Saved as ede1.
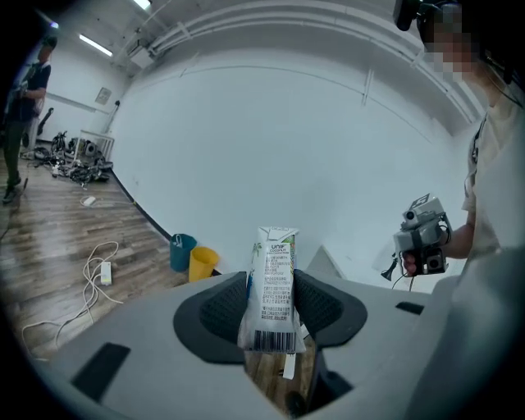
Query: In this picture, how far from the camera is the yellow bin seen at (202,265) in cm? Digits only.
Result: 86.2
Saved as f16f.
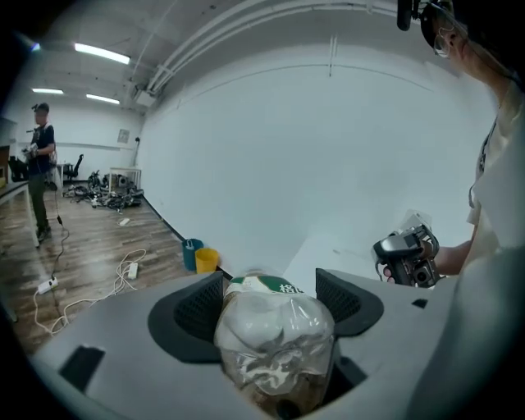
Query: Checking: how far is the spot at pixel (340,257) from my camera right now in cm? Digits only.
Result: 61.8
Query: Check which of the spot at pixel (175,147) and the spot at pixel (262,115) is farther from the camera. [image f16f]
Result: spot at pixel (175,147)
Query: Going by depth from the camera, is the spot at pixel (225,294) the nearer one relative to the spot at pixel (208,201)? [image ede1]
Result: Yes.
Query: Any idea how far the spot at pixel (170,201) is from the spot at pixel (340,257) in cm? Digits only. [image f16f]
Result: 242.3
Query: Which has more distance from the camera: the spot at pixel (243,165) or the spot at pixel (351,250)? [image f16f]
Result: spot at pixel (243,165)
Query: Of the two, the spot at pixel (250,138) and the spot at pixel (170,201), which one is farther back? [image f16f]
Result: spot at pixel (170,201)
